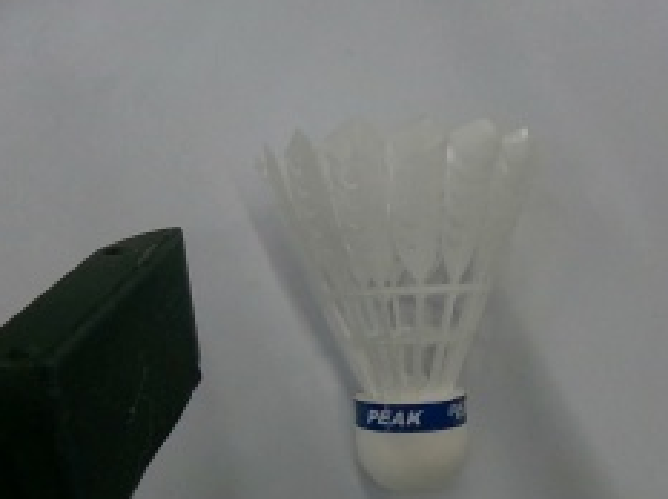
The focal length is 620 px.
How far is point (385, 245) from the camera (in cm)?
12.7
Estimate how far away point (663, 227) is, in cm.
17.2
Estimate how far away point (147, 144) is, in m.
0.179
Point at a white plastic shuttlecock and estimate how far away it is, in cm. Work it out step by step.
Location: (399, 202)
Edges: (398, 133), (398, 488)
Size in the image = 488 - 133 = 355 px
Real size ≈ 7.7 cm
Depth = focal length · real size / size in the image = 620 · 7.7 / 355 = 13.4 cm
